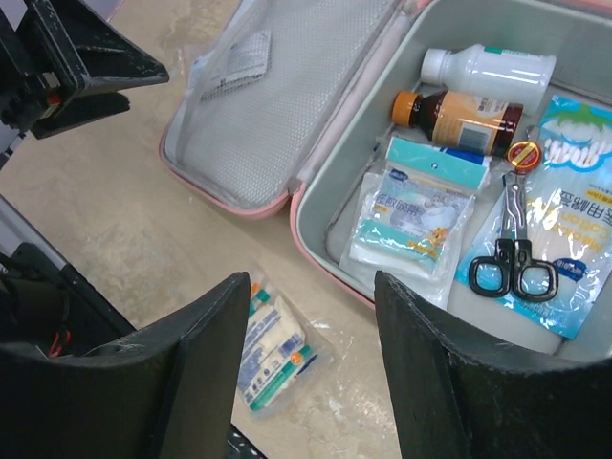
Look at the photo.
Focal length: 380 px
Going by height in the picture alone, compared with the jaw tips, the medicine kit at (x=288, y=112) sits higher.
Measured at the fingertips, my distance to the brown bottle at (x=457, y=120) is 216 mm.
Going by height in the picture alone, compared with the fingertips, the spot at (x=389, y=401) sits lower.
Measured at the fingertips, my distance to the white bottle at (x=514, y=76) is 254 mm.
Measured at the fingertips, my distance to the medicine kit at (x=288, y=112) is 211 mm.
